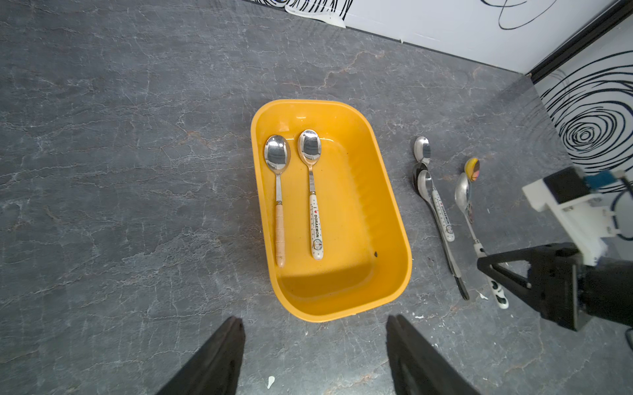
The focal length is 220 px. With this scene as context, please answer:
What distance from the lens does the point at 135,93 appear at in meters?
0.302

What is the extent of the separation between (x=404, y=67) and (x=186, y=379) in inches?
22.93

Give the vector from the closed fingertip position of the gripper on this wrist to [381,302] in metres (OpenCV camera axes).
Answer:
(0.070, 0.051, 0.135)

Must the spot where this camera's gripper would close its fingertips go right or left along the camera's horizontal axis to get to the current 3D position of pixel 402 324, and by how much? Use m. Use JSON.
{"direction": "right", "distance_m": 0.033}

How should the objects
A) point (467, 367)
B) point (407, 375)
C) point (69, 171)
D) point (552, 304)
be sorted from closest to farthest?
point (407, 375)
point (552, 304)
point (69, 171)
point (467, 367)

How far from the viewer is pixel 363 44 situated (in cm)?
47.5

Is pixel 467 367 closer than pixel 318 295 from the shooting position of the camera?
No

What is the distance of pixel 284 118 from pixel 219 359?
28.0cm

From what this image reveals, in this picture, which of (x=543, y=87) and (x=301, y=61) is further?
(x=543, y=87)

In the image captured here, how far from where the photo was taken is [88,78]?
291mm

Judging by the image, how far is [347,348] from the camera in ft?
0.880

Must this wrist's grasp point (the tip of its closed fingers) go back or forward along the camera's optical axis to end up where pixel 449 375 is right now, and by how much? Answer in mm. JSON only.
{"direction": "back", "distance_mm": 34}

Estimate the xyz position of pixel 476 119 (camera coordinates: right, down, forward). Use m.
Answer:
(0.366, -0.170, 0.498)

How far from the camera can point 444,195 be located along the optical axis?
0.395 meters

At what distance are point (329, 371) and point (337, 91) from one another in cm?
40.4

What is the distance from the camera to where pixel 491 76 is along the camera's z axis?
1.894 ft

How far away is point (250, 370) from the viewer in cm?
23.5

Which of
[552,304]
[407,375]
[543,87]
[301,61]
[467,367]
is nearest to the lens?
[407,375]

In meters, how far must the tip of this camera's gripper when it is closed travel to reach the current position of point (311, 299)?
0.186

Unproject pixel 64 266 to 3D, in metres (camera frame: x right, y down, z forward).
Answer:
(-0.253, 0.063, 0.223)

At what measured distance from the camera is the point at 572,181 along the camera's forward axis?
22.8 cm

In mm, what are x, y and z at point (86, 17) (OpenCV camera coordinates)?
(-330, -247, 319)

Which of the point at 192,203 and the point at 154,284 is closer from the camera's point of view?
the point at 154,284

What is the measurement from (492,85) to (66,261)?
2.794 ft

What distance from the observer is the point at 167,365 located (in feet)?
0.719

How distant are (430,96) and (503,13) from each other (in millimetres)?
281

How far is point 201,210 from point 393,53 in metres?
0.501
